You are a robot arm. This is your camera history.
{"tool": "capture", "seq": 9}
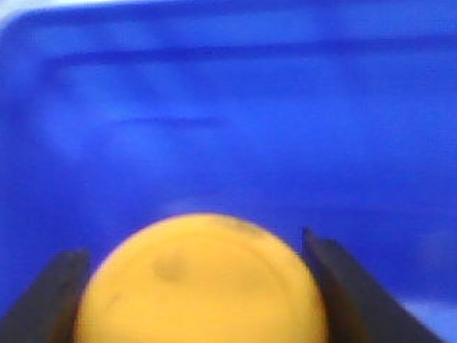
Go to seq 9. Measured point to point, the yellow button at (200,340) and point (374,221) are 25.7 centimetres apart.
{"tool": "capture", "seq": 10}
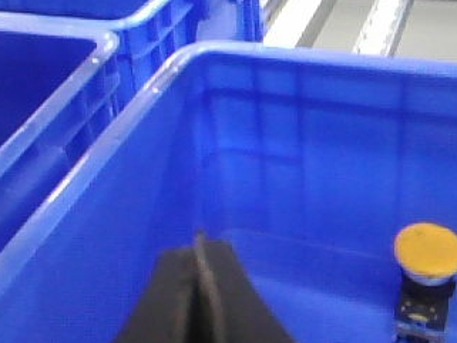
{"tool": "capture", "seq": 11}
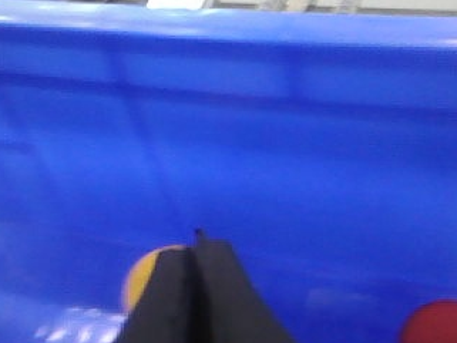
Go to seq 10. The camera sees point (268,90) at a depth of 45.5 centimetres.
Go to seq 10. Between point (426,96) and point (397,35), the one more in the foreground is point (426,96).
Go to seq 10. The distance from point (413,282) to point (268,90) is 14.5 centimetres.
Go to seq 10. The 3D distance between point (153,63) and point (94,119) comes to 10.1 centimetres.
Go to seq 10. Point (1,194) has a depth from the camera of 36.9 centimetres.
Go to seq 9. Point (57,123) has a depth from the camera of 30.7 centimetres.
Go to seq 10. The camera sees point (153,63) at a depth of 54.0 centimetres.
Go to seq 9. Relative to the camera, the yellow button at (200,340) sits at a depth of 9.7 centimetres.
